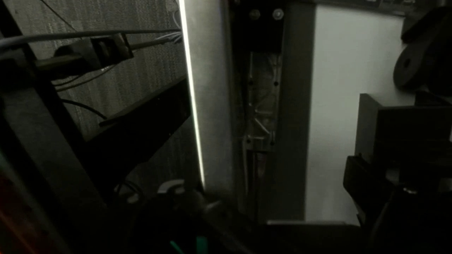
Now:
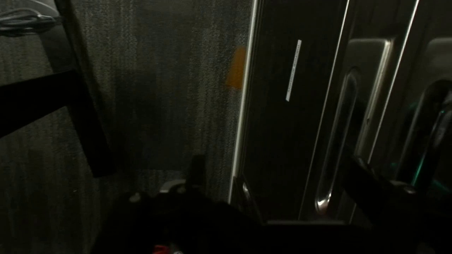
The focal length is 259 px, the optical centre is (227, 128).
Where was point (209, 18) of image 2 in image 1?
out of view
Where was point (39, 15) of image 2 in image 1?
hidden
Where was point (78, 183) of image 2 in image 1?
hidden
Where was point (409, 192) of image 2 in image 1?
on the gripper
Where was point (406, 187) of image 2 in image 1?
on the gripper
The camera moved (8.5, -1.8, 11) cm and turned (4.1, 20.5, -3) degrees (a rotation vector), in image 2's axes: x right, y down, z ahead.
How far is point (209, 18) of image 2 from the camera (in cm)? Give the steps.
Match in image 1: out of view, so can't triangulate
Depth ≈ 82.9 cm
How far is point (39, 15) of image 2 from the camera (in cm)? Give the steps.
Match in image 1: hidden, so can't triangulate
Depth ≈ 72.8 cm
